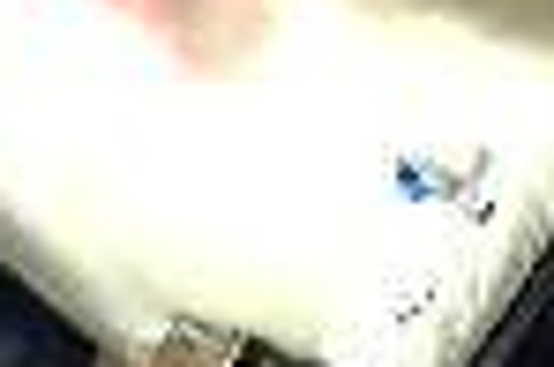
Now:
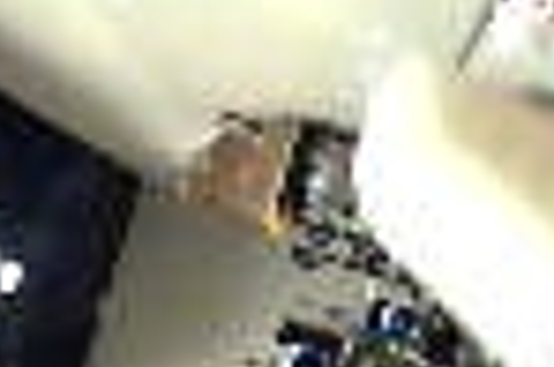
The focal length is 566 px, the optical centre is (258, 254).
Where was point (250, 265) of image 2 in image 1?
out of view
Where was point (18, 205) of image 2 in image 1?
out of view
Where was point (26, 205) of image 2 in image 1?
out of view
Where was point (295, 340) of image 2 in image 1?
out of view
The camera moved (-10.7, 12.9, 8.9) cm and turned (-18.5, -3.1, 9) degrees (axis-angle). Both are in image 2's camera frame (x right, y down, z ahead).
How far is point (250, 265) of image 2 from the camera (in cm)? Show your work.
Same point in image 1: out of view, so can't triangulate
Depth ≈ 680.5 cm
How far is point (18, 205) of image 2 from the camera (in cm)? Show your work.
Same point in image 1: out of view, so can't triangulate
Depth ≈ 497.7 cm
